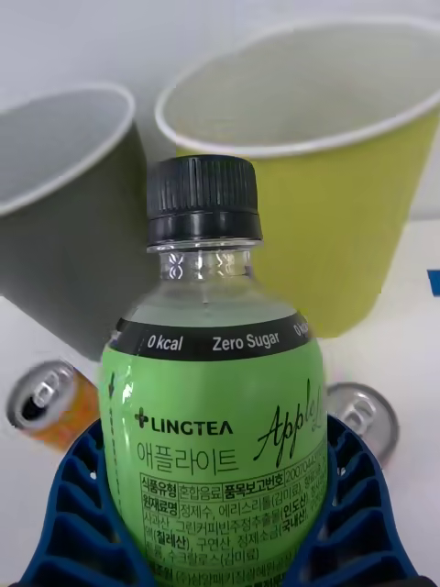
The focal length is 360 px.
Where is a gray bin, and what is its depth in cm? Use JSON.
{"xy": [63, 238], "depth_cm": 26.8}
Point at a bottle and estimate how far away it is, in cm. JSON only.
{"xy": [215, 404], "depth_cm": 7.6}
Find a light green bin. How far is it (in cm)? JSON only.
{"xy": [366, 210], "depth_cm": 23.6}
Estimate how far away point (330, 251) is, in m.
0.265
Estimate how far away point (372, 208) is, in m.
0.237
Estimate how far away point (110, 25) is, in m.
0.328
